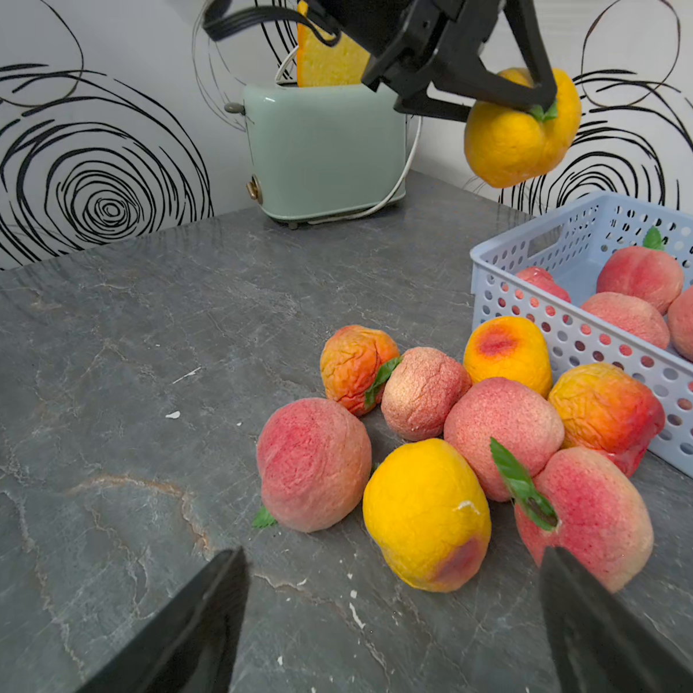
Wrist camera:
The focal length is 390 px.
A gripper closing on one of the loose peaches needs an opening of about 6.5 cm.
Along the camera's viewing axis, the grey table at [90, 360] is 36.2 cm out.
